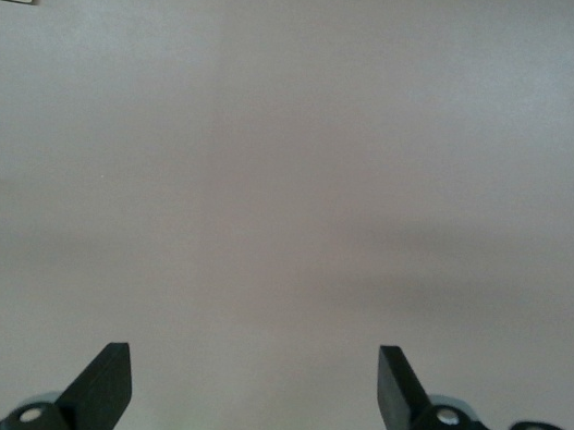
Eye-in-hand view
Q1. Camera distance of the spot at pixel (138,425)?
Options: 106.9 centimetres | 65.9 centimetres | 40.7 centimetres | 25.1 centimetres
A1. 65.9 centimetres

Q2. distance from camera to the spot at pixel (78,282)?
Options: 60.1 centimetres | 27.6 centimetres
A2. 60.1 centimetres

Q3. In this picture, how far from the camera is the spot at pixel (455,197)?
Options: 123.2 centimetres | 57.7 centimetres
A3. 57.7 centimetres

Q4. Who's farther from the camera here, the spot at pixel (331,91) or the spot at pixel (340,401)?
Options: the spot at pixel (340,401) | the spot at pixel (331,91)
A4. the spot at pixel (340,401)

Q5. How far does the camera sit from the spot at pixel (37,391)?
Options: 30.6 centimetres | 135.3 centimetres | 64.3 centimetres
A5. 64.3 centimetres

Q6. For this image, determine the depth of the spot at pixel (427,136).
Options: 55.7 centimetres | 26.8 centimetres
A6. 55.7 centimetres

